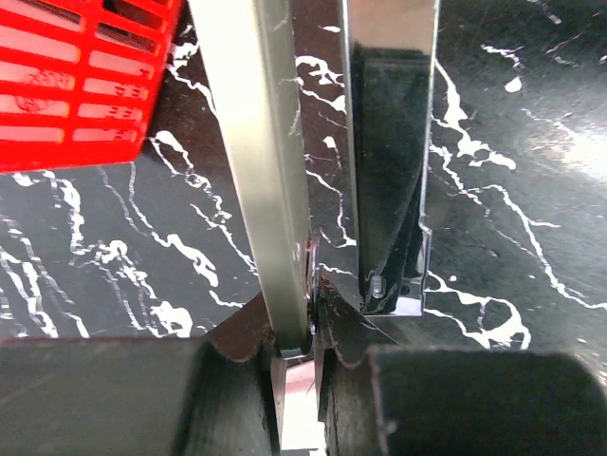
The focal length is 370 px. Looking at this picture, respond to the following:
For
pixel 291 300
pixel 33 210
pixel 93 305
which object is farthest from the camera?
pixel 33 210

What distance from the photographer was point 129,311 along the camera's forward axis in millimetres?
297

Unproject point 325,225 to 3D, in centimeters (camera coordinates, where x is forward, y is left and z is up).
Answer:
(21.1, -1.2, 0.3)

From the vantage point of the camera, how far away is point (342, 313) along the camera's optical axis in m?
0.10

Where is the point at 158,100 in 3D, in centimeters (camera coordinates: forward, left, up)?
(25.8, 10.3, 9.2)

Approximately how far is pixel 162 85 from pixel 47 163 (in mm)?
93

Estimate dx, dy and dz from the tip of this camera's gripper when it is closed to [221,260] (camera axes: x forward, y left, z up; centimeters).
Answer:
(9.9, 5.4, 0.0)

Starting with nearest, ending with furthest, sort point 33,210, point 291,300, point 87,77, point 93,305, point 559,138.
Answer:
point 291,300
point 559,138
point 87,77
point 93,305
point 33,210

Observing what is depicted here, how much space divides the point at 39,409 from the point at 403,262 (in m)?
0.10

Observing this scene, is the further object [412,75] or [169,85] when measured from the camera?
[169,85]

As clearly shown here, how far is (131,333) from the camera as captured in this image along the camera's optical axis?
0.30 meters

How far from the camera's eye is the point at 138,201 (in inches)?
10.95

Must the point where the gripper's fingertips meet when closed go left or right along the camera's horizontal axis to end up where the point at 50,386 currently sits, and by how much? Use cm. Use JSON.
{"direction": "left", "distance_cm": 2.0}

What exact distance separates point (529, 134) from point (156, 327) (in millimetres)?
272

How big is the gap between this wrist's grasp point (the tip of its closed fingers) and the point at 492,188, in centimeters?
10.0

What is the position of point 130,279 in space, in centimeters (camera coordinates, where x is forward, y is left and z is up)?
(29.2, 13.8, -3.8)

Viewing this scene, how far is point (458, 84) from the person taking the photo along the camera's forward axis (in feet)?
0.57

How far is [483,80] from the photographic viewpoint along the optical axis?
0.17 meters

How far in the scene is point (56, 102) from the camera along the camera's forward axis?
0.19 meters

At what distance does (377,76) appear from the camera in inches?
3.45

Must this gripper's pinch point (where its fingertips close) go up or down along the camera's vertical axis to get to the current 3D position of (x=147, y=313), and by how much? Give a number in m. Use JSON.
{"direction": "down", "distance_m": 0.044}

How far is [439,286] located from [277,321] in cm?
12.3

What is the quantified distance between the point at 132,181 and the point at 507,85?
9.90 inches

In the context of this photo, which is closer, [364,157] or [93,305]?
[364,157]

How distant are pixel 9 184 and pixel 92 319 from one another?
0.17 metres

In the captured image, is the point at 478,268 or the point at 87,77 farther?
the point at 87,77

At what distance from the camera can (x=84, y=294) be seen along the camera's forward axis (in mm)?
322
